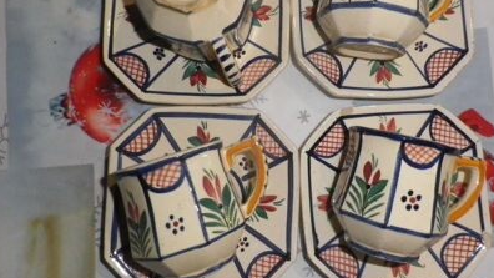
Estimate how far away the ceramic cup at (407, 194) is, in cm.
29.5
